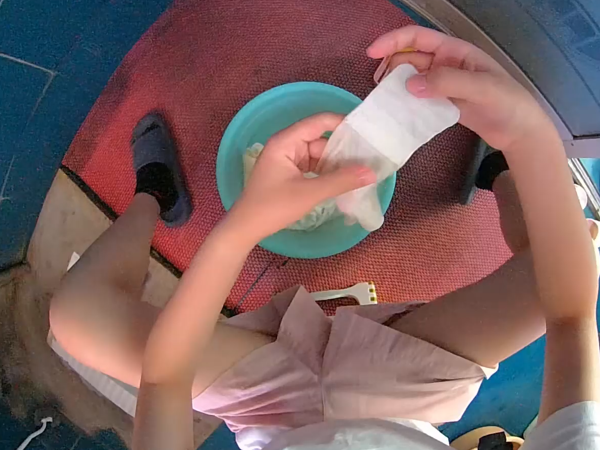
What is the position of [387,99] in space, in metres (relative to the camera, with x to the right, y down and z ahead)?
(0.057, -0.085, 0.192)

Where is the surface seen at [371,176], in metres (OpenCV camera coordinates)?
(0.050, -0.035, 0.216)

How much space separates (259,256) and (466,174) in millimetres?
518

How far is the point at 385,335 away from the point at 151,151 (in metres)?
0.642

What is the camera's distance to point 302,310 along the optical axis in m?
0.481

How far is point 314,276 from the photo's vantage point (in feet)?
2.383

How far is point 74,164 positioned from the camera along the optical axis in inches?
26.25

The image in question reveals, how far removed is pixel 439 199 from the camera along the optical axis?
666 mm

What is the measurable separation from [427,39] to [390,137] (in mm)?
79

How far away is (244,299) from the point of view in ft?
2.391

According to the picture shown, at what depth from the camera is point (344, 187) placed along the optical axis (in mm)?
219

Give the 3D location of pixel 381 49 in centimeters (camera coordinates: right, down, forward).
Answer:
(5.1, -11.6, 17.7)

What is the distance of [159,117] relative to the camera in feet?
2.212

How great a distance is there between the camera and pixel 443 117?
0.186 m

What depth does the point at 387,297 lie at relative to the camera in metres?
0.743
